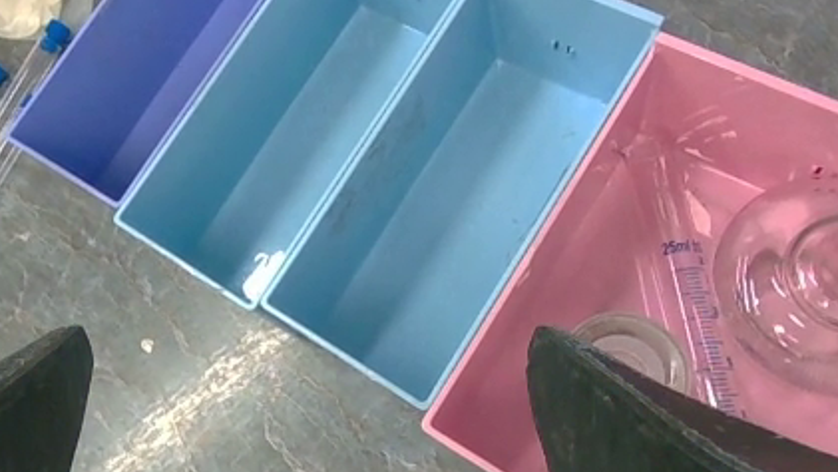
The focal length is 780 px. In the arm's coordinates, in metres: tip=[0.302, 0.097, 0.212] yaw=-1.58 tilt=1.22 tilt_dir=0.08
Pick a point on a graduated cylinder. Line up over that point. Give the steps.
Graduated cylinder: at (691, 299)
Going straight down, the gripper lands at: (420, 446)
Offset right in the image ≈ 0.111 m
Offset up in the image ≈ 0.048 m
Image right, in the arm's axes = (cos(yaw), sin(yaw)) = (cos(-1.58), sin(-1.58)) = (-0.009, -1.000)
Image up, in the arm's axes = (-sin(yaw), cos(yaw)) = (1.000, -0.009)
Move = offset right * image right + offset up * image up = 0.111 * (-0.009, -1.000) + 0.048 * (1.000, -0.009) = (0.047, -0.111) m
Target = tip + move = (0.302, 0.097) + (0.047, -0.111) = (0.349, -0.014) m
Length of the move = sqrt(0.047^2 + (-0.111)^2) = 0.121 m
Already lined up (within 0.02 m)? 0.121 >= 0.02, so no
